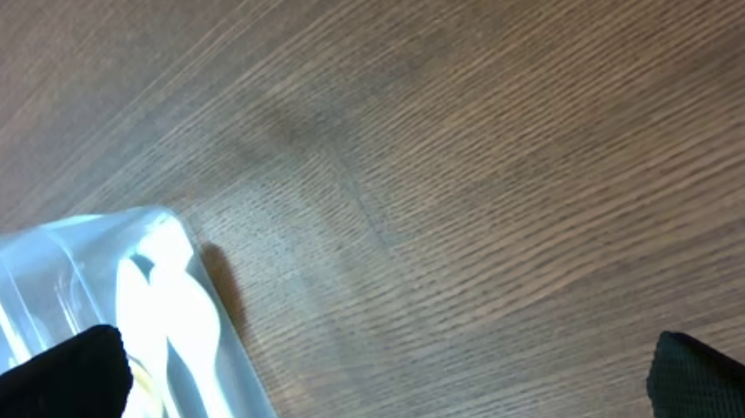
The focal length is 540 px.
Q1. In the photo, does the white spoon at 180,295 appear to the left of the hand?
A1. Yes.

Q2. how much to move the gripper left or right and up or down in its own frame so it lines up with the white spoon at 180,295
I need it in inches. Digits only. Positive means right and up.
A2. [-4.1, -4.0]

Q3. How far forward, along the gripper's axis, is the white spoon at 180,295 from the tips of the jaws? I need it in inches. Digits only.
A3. 5.5

